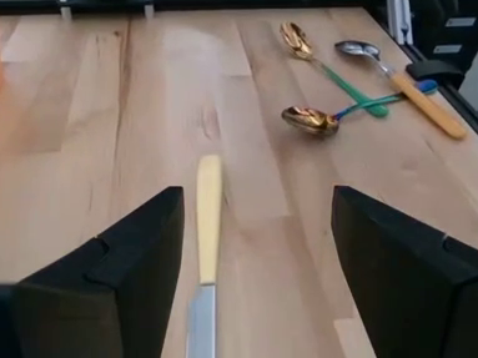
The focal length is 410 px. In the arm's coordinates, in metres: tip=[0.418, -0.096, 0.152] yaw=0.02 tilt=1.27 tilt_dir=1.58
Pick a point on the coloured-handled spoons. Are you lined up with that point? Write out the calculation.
Coloured-handled spoons: at (362, 99)
Where the gripper would land if it went straight down: below the image
Error right in the image ≈ 0.133 m
Error up in the image ≈ 0.271 m
Image right, in the arm's axes = (cos(yaw), sin(yaw)) = (cos(0.02), sin(0.02)) = (1.000, 0.020)
Image up, in the arm's axes = (-sin(yaw), cos(yaw)) = (-0.020, 1.000)
Move = error right * image right + error up * image up = 0.133 * (1.000, 0.020) + 0.271 * (-0.020, 1.000) = (0.128, 0.274) m
Goal = tip + move = (0.418, -0.096) + (0.128, 0.274) = (0.546, 0.178) m
Length of the move = sqrt(0.128^2 + 0.274^2) = 0.302 m
Lined up (within 0.02 m)? 0.302 >= 0.02, so no
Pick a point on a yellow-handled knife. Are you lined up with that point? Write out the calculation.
Yellow-handled knife: at (207, 221)
Where the gripper would land if it went straight down: below the image
Error right in the image ≈ -0.016 m
Error up in the image ≈ 0.113 m
Image right, in the arm's axes = (cos(yaw), sin(yaw)) = (cos(0.02), sin(0.02)) = (1.000, 0.020)
Image up, in the arm's axes = (-sin(yaw), cos(yaw)) = (-0.020, 1.000)
Move = error right * image right + error up * image up = -0.016 * (1.000, 0.020) + 0.113 * (-0.020, 1.000) = (-0.018, 0.113) m
Goal = tip + move = (0.418, -0.096) + (-0.018, 0.113) = (0.400, 0.017) m
Length of the move = sqrt((-0.018)^2 + 0.113^2) = 0.114 m
Lined up (within 0.02 m)? 0.114 >= 0.02, so no
